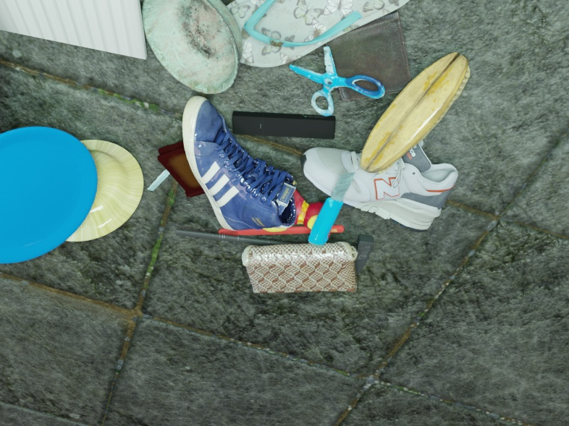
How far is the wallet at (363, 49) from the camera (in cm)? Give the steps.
Edge pixels: (376, 19), (395, 93)
Real span across the line of sight ~ 10.1 cm
Span in the image = sqrt((395 - 376)**2 + (93 - 19)**2) = 76 px
Focal length ~ 660 px
Depth = focal length * real span / span in the image = 660 * 10.1 / 76 = 87.7 cm
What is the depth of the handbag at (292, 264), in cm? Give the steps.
Edge pixels: (242, 264), (355, 262)
Real span across the line of sight ~ 18.7 cm
Span in the image = sqrt((355 - 242)**2 + (264 - 262)**2) = 113 px
Depth = focal length * real span / span in the image = 660 * 18.7 / 113 = 109.2 cm
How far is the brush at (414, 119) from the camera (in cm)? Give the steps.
Edge pixels: (465, 57), (362, 169)
Real span across the line of sight ~ 20.1 cm
Span in the image = sqrt((465 - 362)**2 + (169 - 57)**2) = 152 px
Depth = focal length * real span / span in the image = 660 * 20.1 / 152 = 87.3 cm
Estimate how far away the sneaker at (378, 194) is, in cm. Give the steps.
Edge pixels: (305, 152), (445, 203)
Real span across the line of sight ~ 21.5 cm
Span in the image = sqrt((445 - 305)**2 + (203 - 152)**2) = 149 px
Depth = focal length * real span / span in the image = 660 * 21.5 / 149 = 95.2 cm
